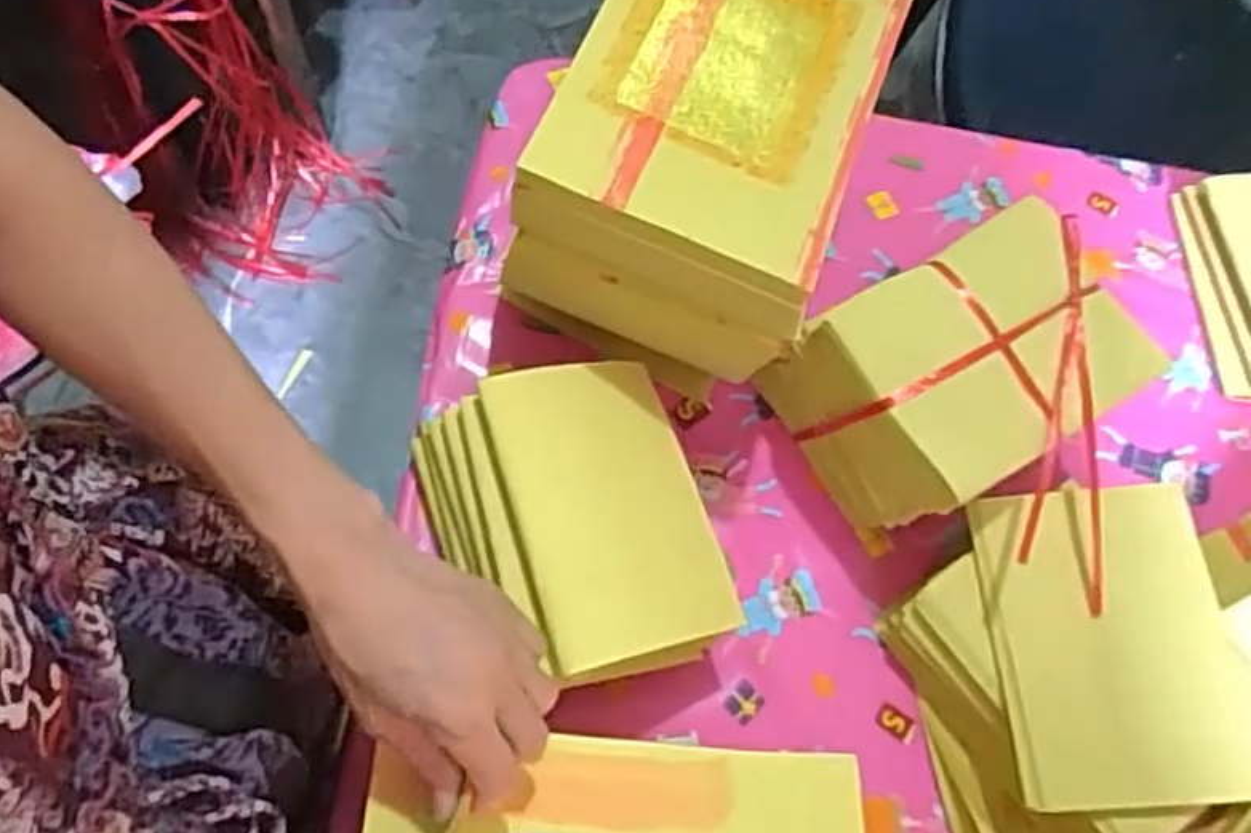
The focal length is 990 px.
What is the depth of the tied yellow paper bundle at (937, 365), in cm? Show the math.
Opposite edges: (825, 489), (1112, 295)
Real size ≈ 21.2 cm
Size in pixels = √((1112 − 825)² + (489 − 295)²) = 346 px
Depth = focal length × real size ÷ size in pixels = 990 × 21.2 ÷ 346 = 60.7 cm
